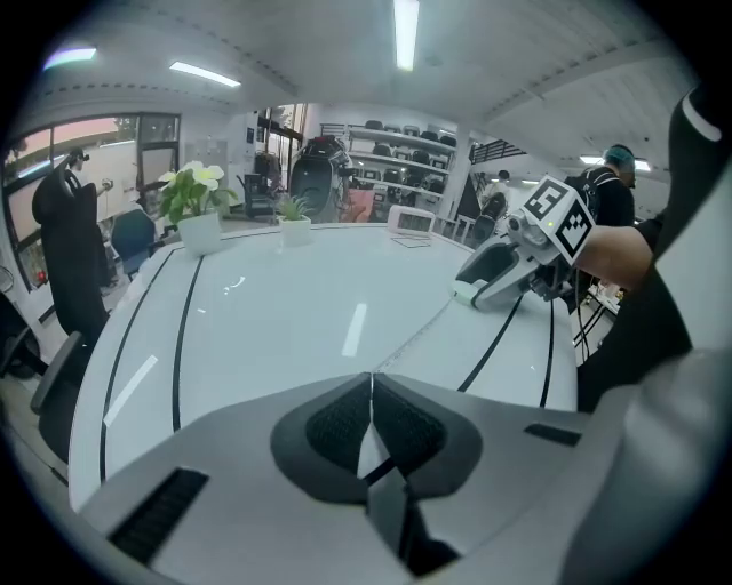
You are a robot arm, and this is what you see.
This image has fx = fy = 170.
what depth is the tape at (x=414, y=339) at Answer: 16.2 centimetres
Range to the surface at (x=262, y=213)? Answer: 249.4 centimetres
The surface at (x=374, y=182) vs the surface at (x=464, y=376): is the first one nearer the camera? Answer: no
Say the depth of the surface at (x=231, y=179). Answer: 303.6 centimetres
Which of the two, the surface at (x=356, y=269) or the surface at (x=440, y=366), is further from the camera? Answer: the surface at (x=356, y=269)
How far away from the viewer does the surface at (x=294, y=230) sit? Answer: 28.5 centimetres
